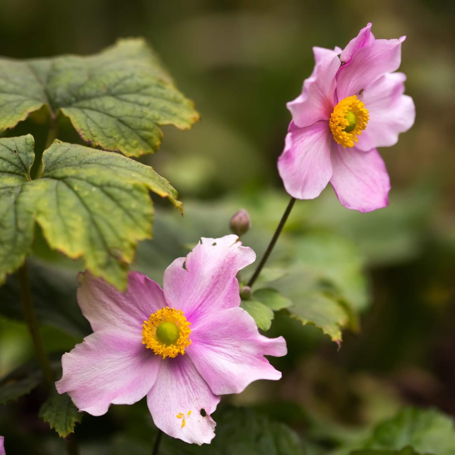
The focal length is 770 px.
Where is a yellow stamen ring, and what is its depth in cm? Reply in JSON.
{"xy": [348, 121], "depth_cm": 25.9}
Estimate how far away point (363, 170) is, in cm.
26.7
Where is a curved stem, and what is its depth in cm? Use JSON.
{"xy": [34, 324], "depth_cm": 26.9}
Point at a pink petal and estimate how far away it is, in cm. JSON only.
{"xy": [108, 370], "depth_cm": 23.8}
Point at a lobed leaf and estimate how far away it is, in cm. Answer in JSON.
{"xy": [61, 414], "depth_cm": 24.1}
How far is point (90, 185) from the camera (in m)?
0.231
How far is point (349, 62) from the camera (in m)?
0.253
